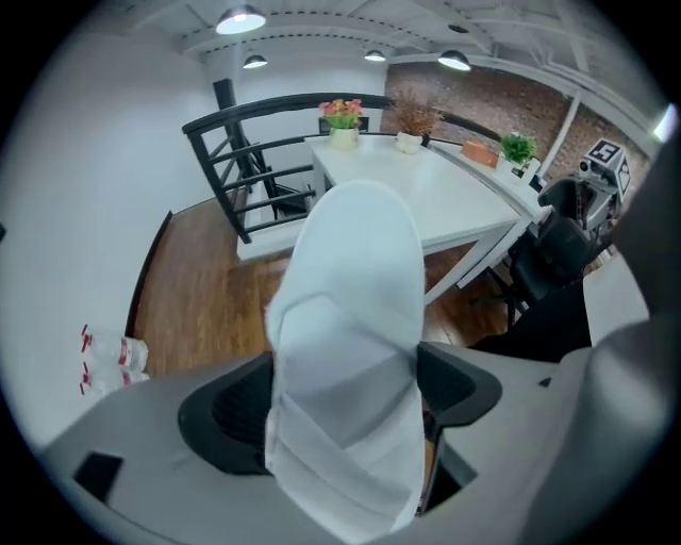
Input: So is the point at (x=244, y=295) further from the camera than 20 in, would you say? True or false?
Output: True.
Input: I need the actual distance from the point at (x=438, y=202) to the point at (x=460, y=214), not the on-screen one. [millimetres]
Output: Roughly 60 mm.
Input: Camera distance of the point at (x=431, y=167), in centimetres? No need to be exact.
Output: Roughly 50 cm.
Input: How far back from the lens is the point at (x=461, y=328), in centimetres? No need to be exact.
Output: Roughly 94 cm.
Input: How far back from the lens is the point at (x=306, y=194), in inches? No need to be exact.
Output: Roughly 41 in.
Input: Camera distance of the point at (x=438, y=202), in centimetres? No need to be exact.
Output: Roughly 35 cm.
